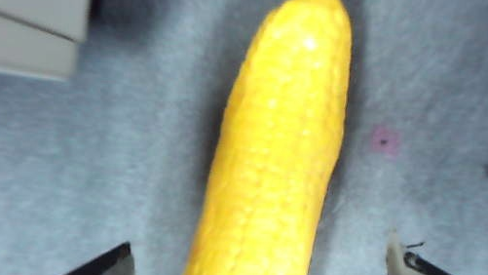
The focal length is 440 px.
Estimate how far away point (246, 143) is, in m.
0.132
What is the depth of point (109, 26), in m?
0.163
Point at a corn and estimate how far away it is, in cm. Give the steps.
Pixel: (277, 154)
Edge pixels: (208, 181), (321, 208)
Size in the image = sqrt((321 - 208)^2 + (208 - 181)^2) = 116 px
Actual size: about 3.7 cm
Depth = focal length * actual size / size in the image = 440 * 3.7 / 116 = 14.0 cm
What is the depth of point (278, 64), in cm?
13.2
